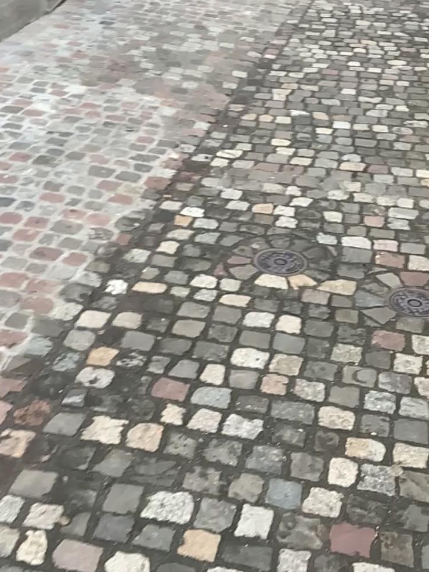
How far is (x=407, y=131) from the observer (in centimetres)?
429

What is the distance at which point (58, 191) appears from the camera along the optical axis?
11.7ft

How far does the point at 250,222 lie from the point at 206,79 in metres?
1.62

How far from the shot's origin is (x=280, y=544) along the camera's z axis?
6.94 feet

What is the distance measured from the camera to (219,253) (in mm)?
3241

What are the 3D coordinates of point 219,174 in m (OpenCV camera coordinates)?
(0.02, -0.46, 3.82)

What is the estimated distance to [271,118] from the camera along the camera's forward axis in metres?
4.40

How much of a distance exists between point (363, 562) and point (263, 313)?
1.00m

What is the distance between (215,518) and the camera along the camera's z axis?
2.18 meters

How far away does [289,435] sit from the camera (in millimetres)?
2427

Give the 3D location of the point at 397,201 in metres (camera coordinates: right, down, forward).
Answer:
(0.73, -0.34, 3.63)

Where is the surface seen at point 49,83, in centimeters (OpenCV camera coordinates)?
(-83, -102, 459)

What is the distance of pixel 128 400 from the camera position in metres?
2.54

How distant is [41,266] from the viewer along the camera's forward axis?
310 centimetres
